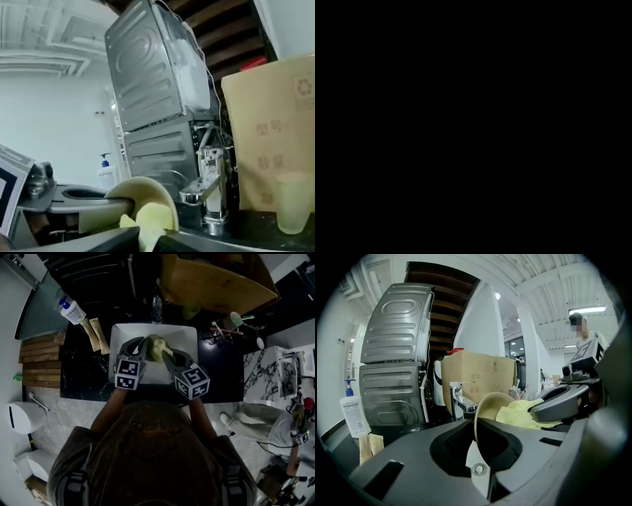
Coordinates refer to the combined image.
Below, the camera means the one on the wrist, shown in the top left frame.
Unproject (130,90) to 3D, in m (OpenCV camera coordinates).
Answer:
(-0.162, -0.220, 0.864)

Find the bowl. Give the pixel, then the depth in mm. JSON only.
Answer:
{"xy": [144, 192], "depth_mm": 152}

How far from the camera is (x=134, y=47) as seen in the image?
0.82m

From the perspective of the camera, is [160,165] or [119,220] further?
[160,165]

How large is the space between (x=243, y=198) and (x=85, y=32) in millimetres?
2373

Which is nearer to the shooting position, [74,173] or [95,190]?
[95,190]

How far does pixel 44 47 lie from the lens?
1518 millimetres

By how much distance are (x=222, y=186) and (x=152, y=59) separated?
698 mm

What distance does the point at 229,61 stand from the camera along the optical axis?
1.73 m

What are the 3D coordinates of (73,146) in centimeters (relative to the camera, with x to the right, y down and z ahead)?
(-130.9, 27.4, 193.3)

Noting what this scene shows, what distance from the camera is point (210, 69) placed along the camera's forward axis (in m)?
1.87

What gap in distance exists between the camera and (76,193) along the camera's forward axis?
15.4cm

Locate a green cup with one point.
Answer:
[294,199]

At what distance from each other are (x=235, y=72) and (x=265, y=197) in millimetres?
1909

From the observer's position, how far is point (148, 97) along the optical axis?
78.4cm

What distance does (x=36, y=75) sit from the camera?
5.723ft

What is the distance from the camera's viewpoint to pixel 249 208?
0.938 ft

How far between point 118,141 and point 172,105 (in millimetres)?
2063

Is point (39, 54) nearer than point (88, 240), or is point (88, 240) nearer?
point (88, 240)
